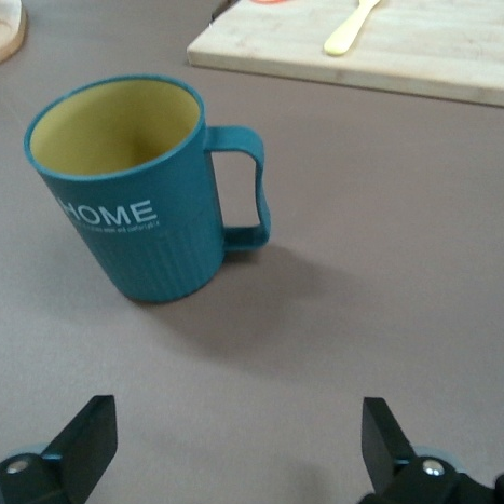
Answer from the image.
1. Suppose the right side of the image were blacked out. Would the part of the cutting board at (474, 51) be hidden?
yes
2. Is more or less of the teal cup found on the photo's right half than on its left half?
less
3. I want a half-size crop that excludes the part of the cutting board at (474, 51). Which half do I discard, left or right?
right
